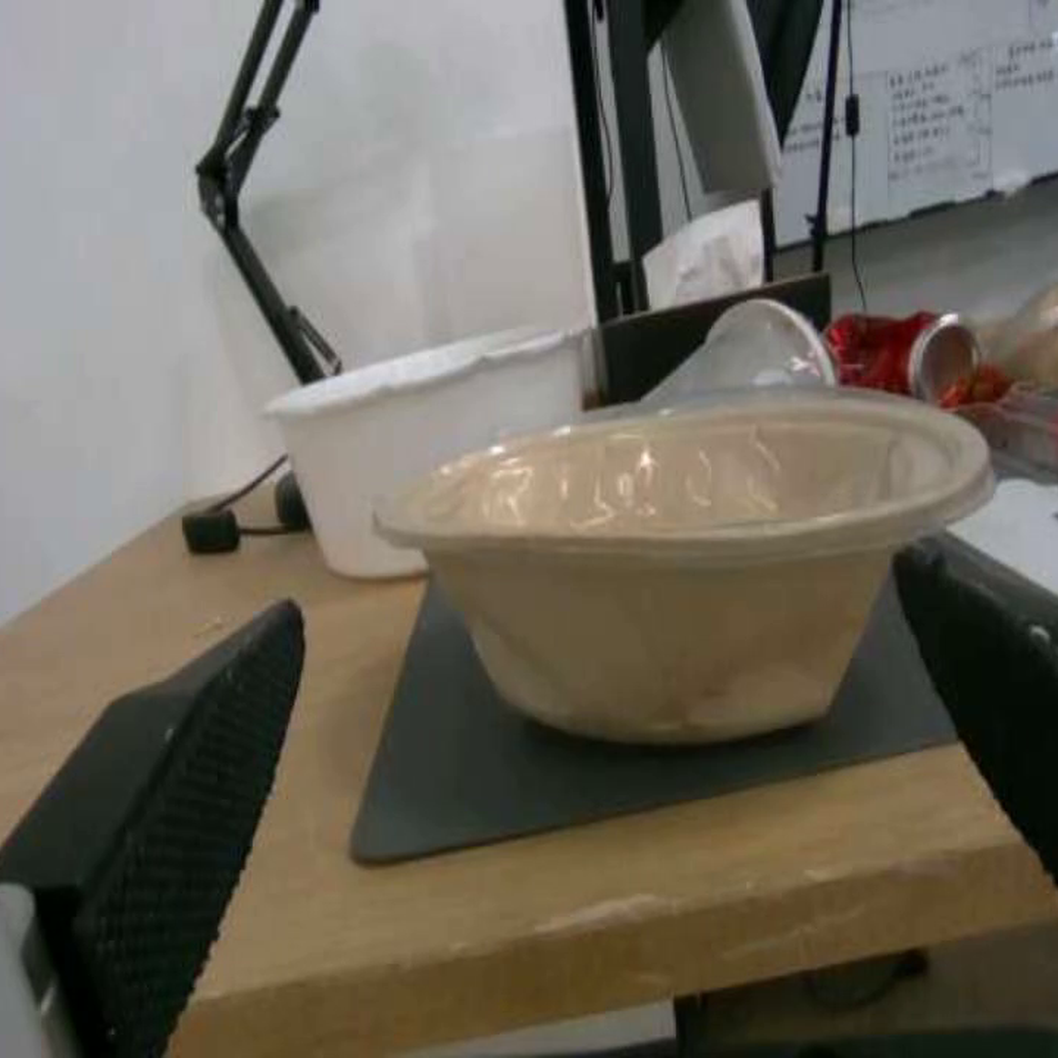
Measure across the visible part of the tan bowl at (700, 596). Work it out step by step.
True size ~ 12.6 cm
Edges: (670, 408), (723, 740)
Size in the image = sqrt((723 - 670)**2 + (740 - 408)**2) = 336 px
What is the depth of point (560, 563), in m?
0.19
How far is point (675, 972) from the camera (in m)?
0.18
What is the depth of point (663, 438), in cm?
30.5
